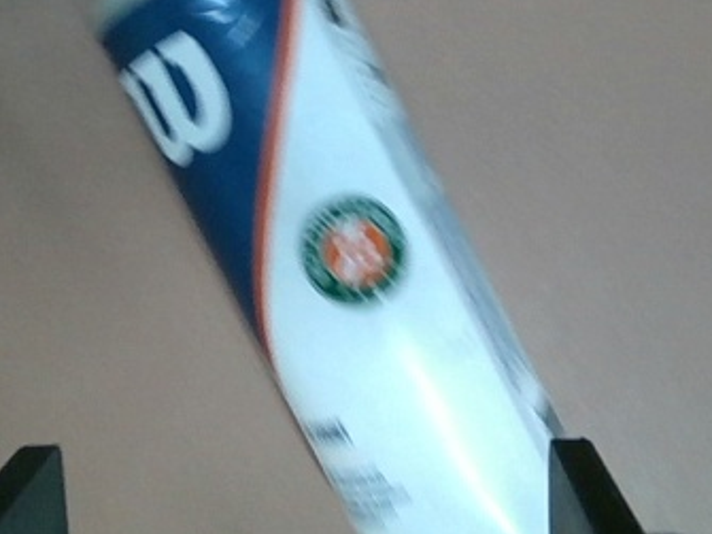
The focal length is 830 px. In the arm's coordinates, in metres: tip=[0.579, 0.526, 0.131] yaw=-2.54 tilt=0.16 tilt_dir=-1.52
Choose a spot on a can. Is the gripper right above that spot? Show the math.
Can: at (315, 366)
Going straight down, the gripper lands at: (302, 377)
Offset right in the image ≈ 0.003 m
Offset up in the image ≈ 0.003 m
Image right, in the arm's axes = (cos(yaw), sin(yaw)) = (cos(-2.54), sin(-2.54)) = (-0.824, -0.566)
Image up, in the arm's axes = (-sin(yaw), cos(yaw)) = (0.566, -0.824)
Move = offset right × image right + offset up × image up = 0.003 × (-0.824, -0.566) + 0.003 × (0.566, -0.824) = (-0.001, -0.004) m
Goal = tip + move = (0.579, 0.526) + (-0.001, -0.004) = (0.578, 0.522) m
Length of the move = √((-0.001)² + (-0.004)²) = 0.004 m
Lined up (within 0.02 m)? 0.004 < 0.02, so yes
